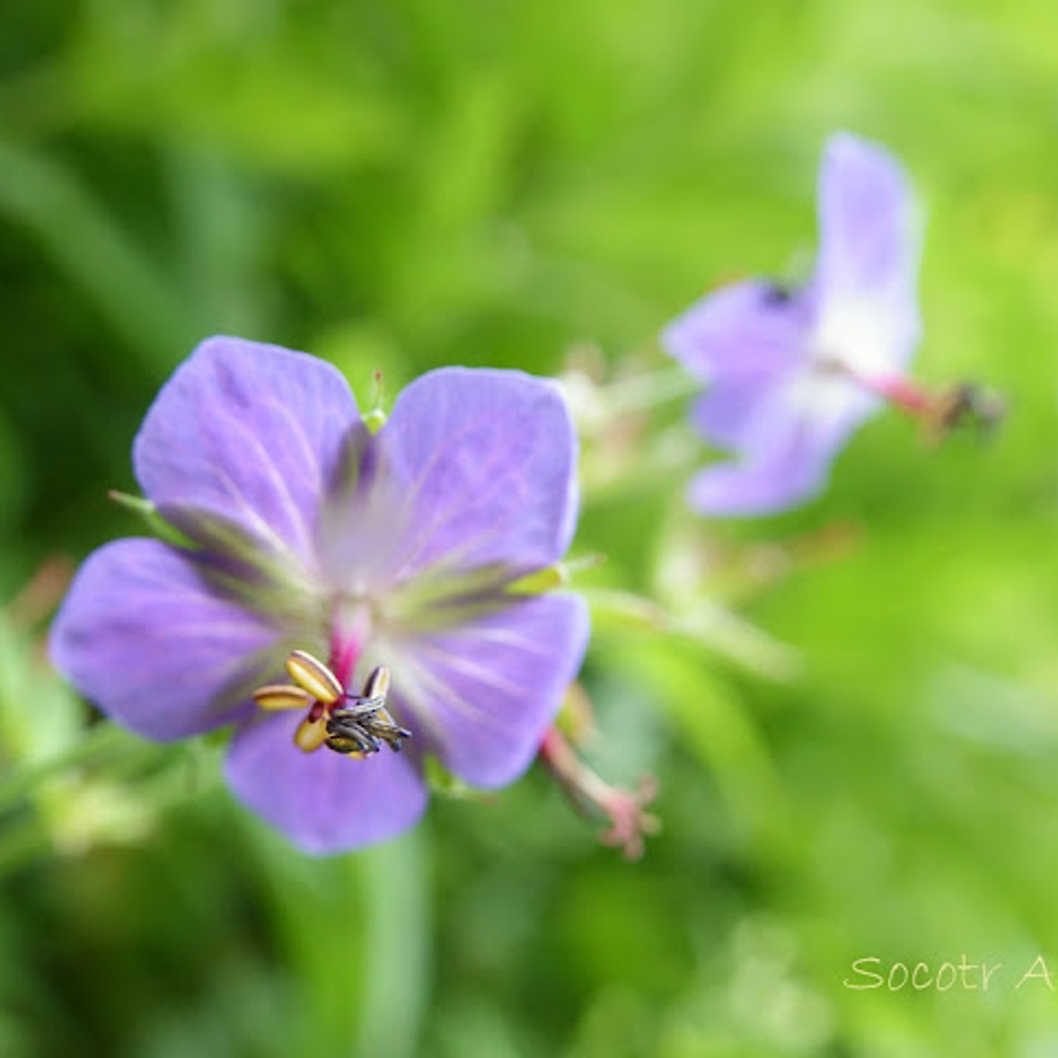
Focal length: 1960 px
real length of the purple petal at 867,256? Use cm.
1.6
